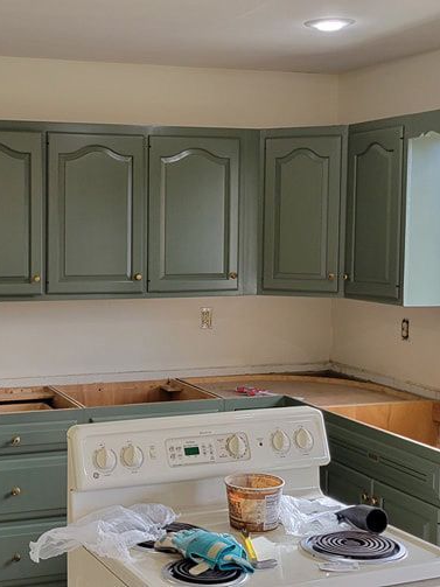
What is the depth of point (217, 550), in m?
2.12
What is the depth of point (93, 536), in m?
2.37
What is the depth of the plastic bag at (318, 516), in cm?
247.3
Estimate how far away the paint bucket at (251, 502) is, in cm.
239.6
